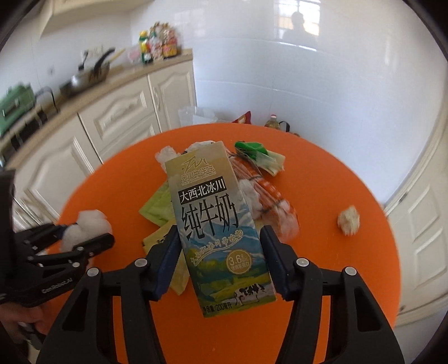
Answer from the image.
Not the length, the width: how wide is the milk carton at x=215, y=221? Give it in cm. About 4.5 cm
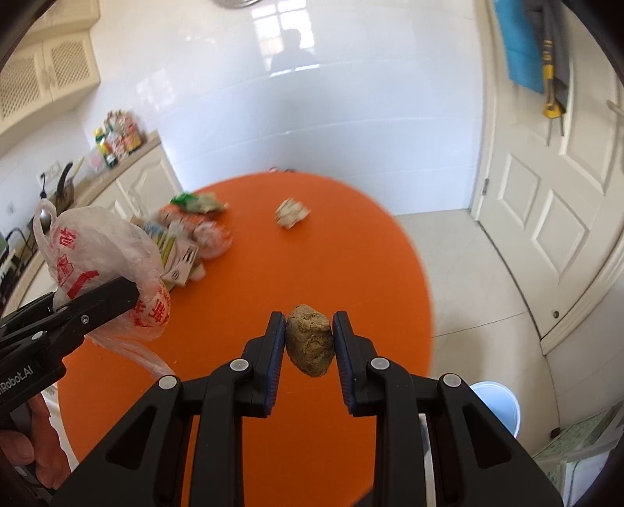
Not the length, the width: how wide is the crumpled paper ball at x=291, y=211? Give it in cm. About 4.0 cm
